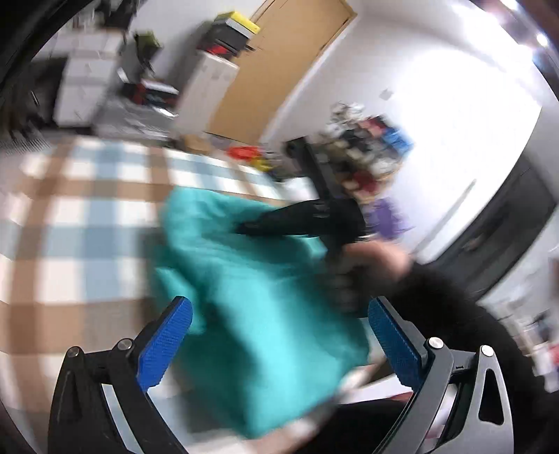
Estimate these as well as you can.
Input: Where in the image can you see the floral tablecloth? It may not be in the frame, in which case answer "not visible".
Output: not visible
